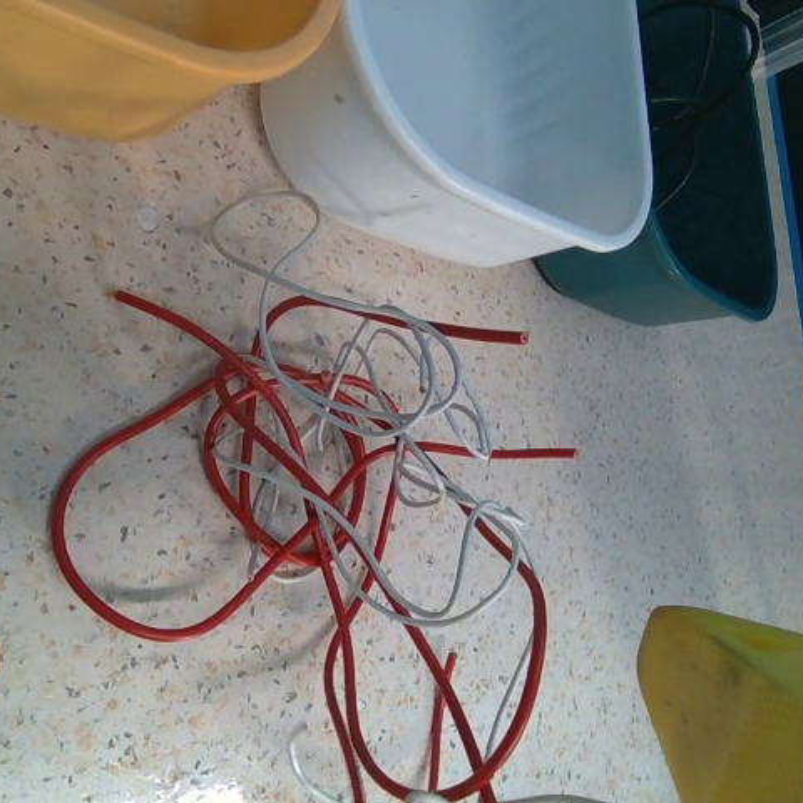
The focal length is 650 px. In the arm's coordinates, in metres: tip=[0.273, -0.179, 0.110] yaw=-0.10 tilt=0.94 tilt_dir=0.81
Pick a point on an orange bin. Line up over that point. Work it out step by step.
Orange bin: pixel (89, 67)
Going straight down, the gripper lands at: (75, 596)
Gap right in the picture ≈ -0.024 m, ignoring height (the point only appears right of the landing spot because of the viewpoint)
Gap up in the picture ≈ 0.114 m
Picture right, in the arm's axes = (cos(yaw), sin(yaw)) = (cos(-0.10), sin(-0.10)) = (0.995, -0.100)
Picture up, in the arm's axes = (-sin(yaw), cos(yaw)) = (0.100, 0.995)
Move = gap right * picture right + gap up * picture up = -0.024 * (0.995, -0.100) + 0.114 * (0.100, 0.995) = (-0.012, 0.116) m
Goal = tip + move = (0.273, -0.179) + (-0.012, 0.116) = (0.261, -0.063) m
Length of the move = sqrt((-0.012)^2 + 0.116^2) = 0.117 m
Already lined up (within 0.02 m)? 0.117 >= 0.02, so no
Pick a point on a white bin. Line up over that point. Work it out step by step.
White bin: pixel (470, 132)
Going straight down, the gripper lands at: (75, 596)
Gap right in the picture ≈ 0.164 m
Gap up in the picture ≈ 0.200 m
Picture right, in the arm's axes = (cos(yaw), sin(yaw)) = (cos(-0.10), sin(-0.10)) = (0.995, -0.100)
Picture up, in the arm's axes = (-sin(yaw), cos(yaw)) = (0.100, 0.995)
Move = gap right * picture right + gap up * picture up = 0.164 * (0.995, -0.100) + 0.200 * (0.100, 0.995) = (0.183, 0.183) m
Goal = tip + move = (0.273, -0.179) + (0.183, 0.183) = (0.456, 0.004) m
Length of the move = sqrt(0.183^2 + 0.183^2) = 0.259 m
Already lined up (within 0.02 m)? 0.259 >= 0.02, so no
